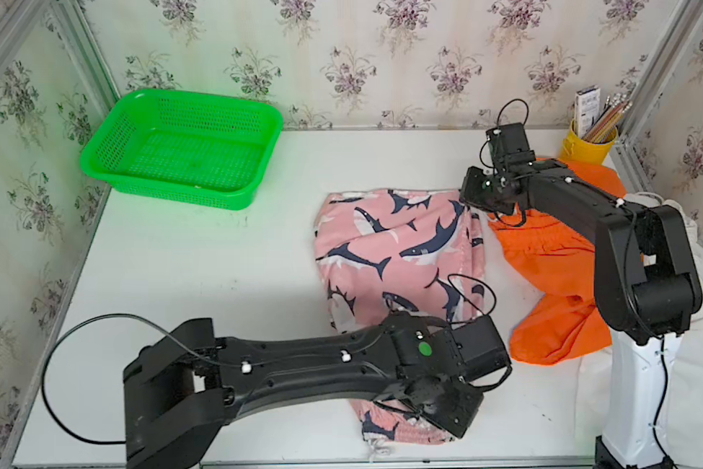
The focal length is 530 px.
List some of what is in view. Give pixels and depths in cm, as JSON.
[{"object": "pencils in cup", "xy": [596, 118], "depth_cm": 108.6}, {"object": "green plastic basket", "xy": [197, 148], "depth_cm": 118.7}]
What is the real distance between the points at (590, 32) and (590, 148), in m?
0.241
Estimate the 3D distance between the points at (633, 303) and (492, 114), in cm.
75.2
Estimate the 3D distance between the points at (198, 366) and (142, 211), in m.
0.676
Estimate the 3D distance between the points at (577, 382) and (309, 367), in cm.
57.6
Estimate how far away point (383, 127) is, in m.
1.268
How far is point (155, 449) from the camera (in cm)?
43.6
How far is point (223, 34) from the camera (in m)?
1.093
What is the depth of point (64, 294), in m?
1.006
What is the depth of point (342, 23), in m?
1.077
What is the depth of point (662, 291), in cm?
56.4
